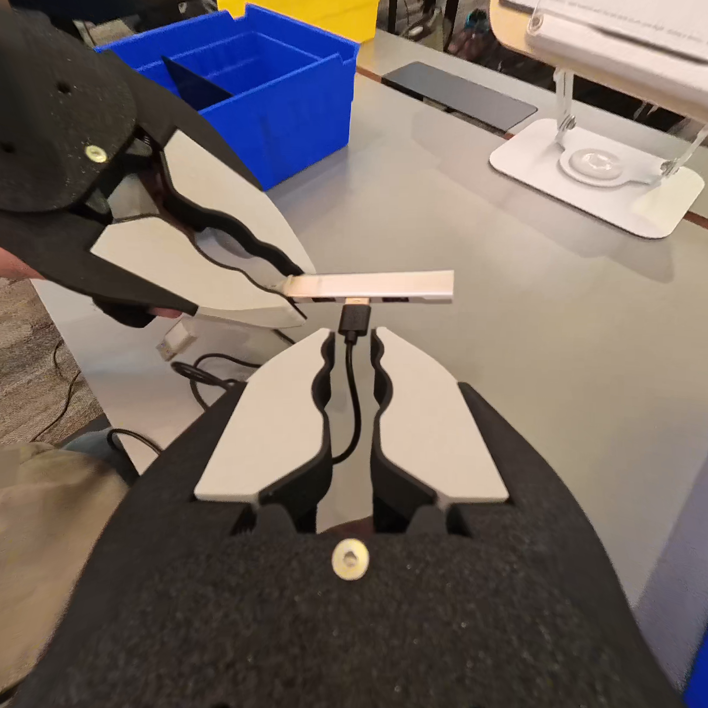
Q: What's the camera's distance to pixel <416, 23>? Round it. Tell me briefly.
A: 220 cm.
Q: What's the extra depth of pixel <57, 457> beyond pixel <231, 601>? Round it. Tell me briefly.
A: 26 cm more distance.
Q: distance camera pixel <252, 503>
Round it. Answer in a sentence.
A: That's 6 cm.
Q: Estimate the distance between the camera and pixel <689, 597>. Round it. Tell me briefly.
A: Somewhere near 18 cm.
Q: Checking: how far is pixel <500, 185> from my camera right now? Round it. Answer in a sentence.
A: It's about 38 cm away.
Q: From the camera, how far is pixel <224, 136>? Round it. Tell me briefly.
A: 29 cm from the camera.
